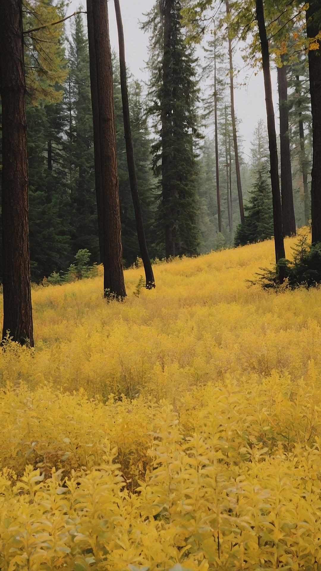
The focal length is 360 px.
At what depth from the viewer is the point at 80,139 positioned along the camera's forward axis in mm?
28953

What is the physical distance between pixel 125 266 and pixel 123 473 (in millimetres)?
25580

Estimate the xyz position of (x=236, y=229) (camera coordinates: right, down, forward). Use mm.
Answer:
(5844, -4311, 27656)

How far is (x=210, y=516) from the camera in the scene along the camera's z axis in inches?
63.8

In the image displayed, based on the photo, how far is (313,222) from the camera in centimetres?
980

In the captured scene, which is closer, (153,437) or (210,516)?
(210,516)

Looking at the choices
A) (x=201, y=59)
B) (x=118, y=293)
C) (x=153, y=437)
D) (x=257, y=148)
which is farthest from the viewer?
(x=257, y=148)

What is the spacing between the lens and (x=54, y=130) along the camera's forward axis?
94.4 ft

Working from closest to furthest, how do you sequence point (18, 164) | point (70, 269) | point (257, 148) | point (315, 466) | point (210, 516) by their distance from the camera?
point (210, 516)
point (315, 466)
point (18, 164)
point (70, 269)
point (257, 148)

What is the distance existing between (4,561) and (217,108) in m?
41.6

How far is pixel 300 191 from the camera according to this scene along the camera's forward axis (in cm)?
3938

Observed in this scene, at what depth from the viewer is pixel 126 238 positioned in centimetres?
2814

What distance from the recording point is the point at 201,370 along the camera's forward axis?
14.4ft

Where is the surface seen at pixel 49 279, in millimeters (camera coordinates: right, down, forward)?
(-5864, -338, 18984)

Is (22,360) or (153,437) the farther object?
(22,360)

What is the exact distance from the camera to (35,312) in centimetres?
949

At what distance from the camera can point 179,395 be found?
3.79m

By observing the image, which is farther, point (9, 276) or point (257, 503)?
point (9, 276)

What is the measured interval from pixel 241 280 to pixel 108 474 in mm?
9262

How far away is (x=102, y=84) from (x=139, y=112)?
24.5m

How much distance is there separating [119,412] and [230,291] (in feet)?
22.2

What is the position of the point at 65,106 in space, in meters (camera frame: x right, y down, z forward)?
(-8.19, -15.37, 30.89)

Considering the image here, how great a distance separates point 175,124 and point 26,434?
22739 mm
